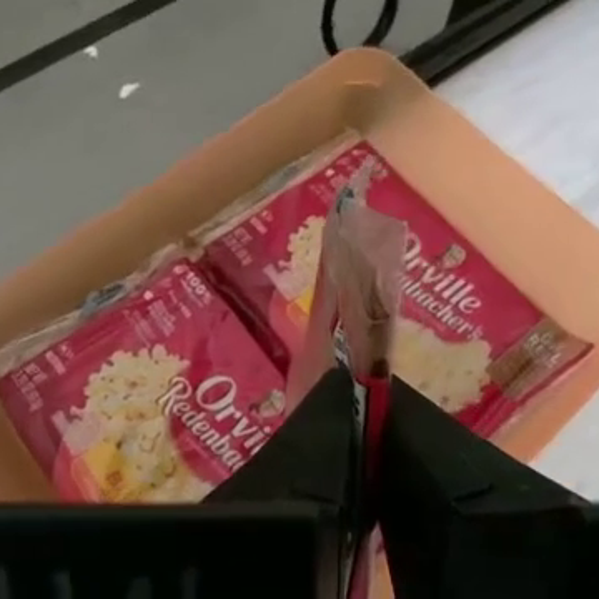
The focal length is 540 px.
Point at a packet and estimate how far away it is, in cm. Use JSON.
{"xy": [145, 401], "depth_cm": 23.6}
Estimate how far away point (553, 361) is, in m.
0.23
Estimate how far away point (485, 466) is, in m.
0.07
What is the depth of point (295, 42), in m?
1.35
